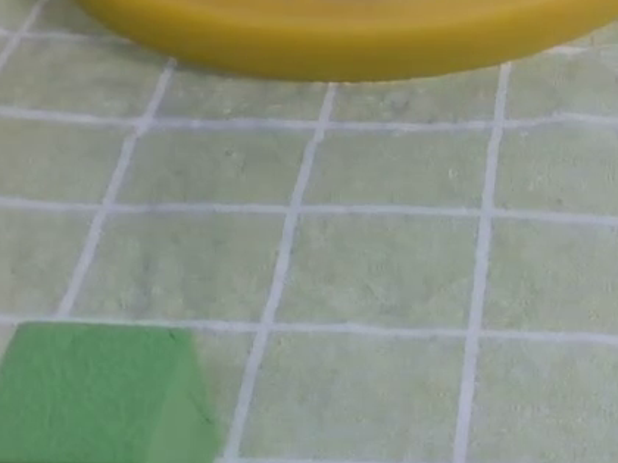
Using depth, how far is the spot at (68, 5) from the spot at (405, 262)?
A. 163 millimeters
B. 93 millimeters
A.
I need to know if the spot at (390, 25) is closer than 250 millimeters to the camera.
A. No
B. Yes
A.
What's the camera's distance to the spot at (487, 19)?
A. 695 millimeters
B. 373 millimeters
B.
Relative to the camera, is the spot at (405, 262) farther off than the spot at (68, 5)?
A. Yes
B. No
B.
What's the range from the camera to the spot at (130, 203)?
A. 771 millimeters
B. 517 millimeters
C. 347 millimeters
C.
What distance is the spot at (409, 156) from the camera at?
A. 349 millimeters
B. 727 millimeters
A.
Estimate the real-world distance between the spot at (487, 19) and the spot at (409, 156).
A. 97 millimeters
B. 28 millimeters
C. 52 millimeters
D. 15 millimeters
C.
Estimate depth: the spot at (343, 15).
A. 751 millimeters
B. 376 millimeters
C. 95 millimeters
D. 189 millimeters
B.
